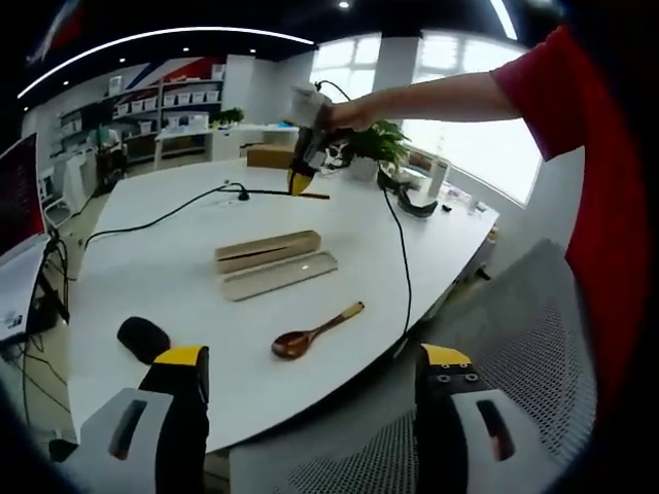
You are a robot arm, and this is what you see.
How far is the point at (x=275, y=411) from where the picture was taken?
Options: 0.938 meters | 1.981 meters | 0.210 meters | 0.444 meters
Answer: 0.210 meters
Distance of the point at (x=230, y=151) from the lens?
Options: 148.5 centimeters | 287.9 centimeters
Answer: 287.9 centimeters
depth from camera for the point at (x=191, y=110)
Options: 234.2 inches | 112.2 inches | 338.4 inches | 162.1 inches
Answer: 162.1 inches
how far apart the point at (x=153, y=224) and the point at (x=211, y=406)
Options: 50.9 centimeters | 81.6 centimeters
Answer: 50.9 centimeters
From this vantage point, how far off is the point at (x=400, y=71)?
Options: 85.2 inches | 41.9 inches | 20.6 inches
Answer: 85.2 inches
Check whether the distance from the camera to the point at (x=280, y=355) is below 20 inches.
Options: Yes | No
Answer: Yes
